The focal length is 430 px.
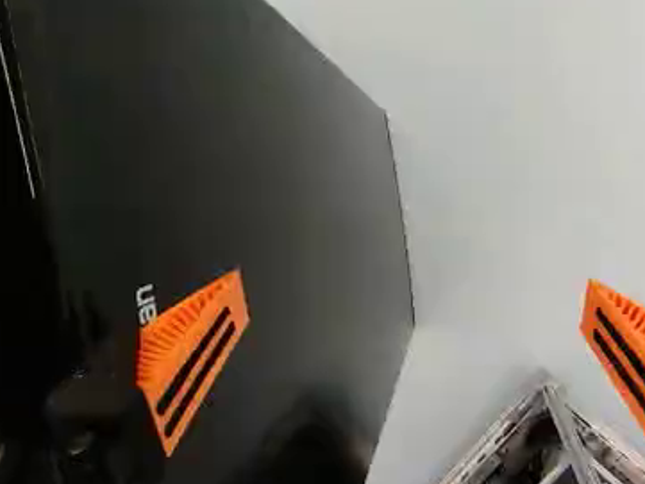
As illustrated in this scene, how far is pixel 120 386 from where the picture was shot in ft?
0.435

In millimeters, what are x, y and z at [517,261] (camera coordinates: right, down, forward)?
(399, 45, 828)

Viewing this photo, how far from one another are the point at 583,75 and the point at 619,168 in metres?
0.202

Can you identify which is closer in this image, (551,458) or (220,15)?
(220,15)

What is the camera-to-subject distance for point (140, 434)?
5.19 inches

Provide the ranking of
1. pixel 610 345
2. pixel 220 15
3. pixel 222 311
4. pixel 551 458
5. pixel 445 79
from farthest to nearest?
pixel 445 79 → pixel 551 458 → pixel 220 15 → pixel 222 311 → pixel 610 345

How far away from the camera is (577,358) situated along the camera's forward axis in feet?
2.670

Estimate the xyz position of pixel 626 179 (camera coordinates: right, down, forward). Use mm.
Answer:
(600, -119, 738)

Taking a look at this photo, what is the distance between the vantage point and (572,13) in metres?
0.732

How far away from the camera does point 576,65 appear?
742 mm

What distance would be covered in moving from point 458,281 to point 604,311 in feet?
2.463

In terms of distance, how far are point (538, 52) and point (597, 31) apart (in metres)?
0.123

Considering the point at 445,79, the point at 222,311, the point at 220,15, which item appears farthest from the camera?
the point at 445,79

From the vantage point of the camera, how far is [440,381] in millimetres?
912

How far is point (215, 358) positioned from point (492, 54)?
2.767ft

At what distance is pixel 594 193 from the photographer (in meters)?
0.762

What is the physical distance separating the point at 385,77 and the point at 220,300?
808mm

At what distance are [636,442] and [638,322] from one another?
890 millimetres

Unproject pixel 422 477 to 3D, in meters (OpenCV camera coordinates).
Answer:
(0.219, 0.507, 0.948)

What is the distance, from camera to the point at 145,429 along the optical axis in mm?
134

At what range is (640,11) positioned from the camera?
27.13 inches

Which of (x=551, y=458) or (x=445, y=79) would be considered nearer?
(x=551, y=458)

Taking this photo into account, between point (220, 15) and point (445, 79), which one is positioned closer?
point (220, 15)
